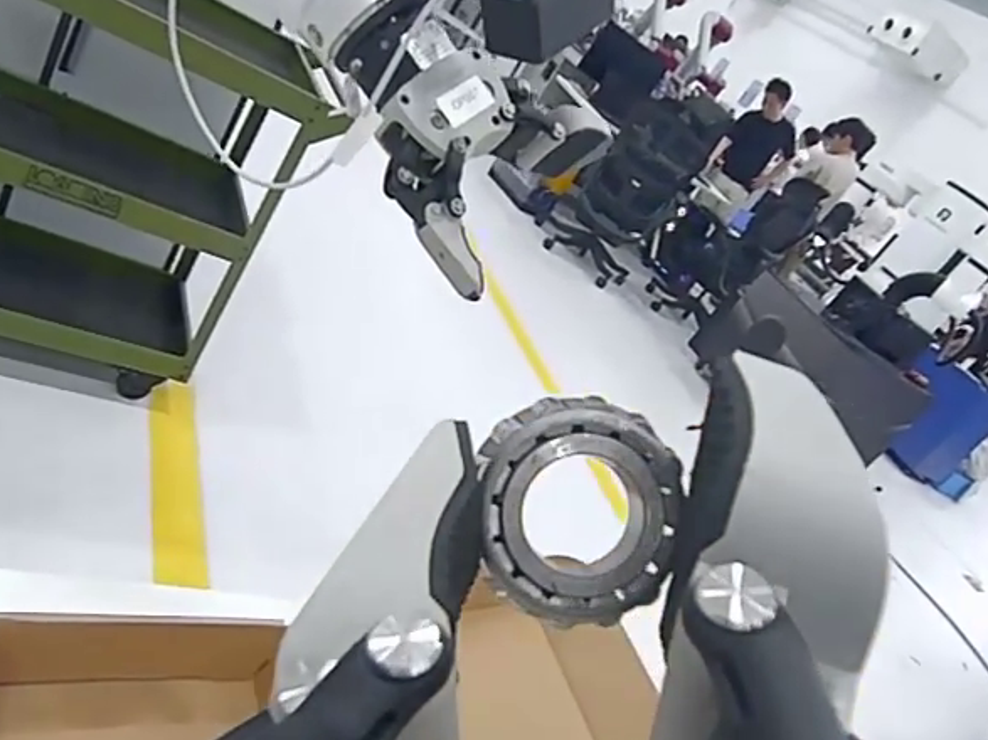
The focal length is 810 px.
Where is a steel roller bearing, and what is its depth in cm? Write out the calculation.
Position in the image: (559, 589)
Endpoints: (581, 397), (581, 623)
Size in the image = 623 - 397 = 226 px
Physical size ≈ 3.4 cm
Distance = focal length * physical size / size in the image = 810 * 3.4 / 226 = 12.2 cm
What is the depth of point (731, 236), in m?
3.936
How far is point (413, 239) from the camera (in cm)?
298.8
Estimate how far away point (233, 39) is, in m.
1.359
